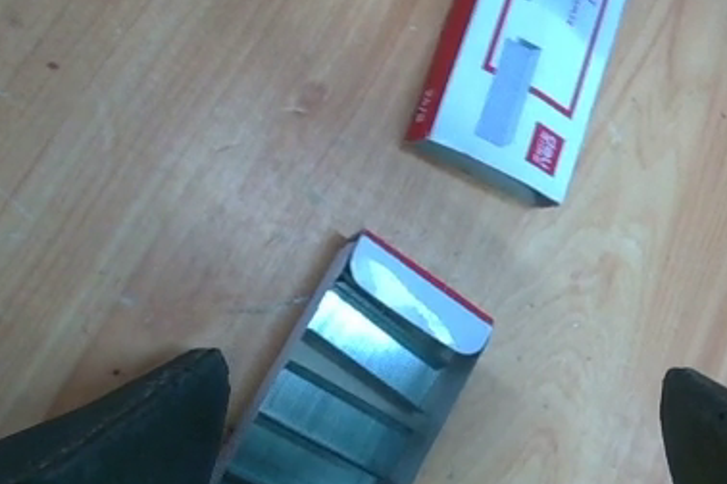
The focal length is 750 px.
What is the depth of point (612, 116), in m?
0.201
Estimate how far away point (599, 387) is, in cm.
20.1
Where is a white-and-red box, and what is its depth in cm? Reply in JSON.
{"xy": [527, 39], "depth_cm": 17.3}
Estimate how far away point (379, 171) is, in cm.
17.0
